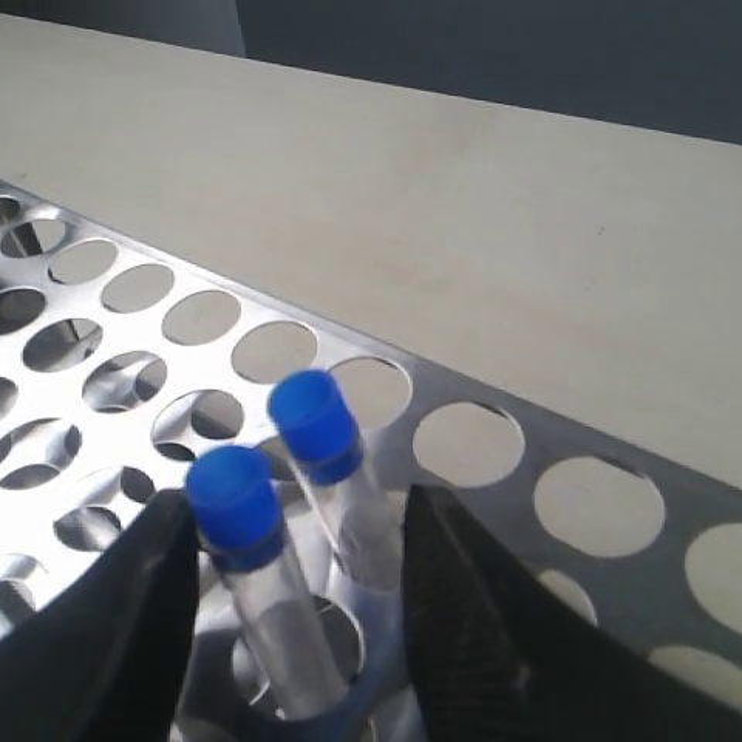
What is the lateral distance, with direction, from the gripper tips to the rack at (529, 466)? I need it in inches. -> 1.7 in to the right, more or less.
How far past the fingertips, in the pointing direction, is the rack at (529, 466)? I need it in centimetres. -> Close to 2.4 cm.
